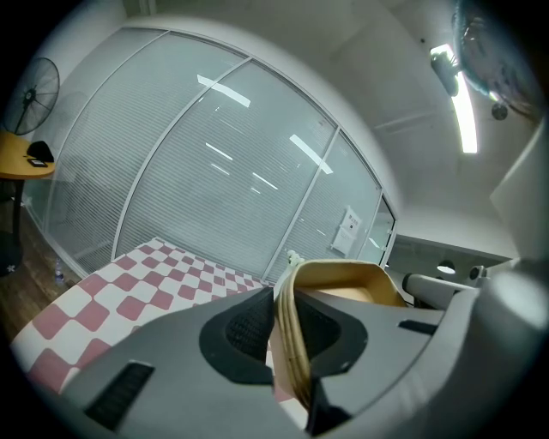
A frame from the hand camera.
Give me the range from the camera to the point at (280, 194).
approximately 943 mm

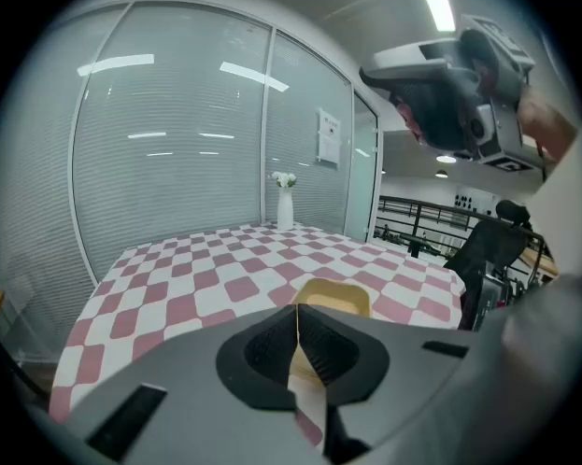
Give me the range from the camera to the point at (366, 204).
approximately 2011 mm

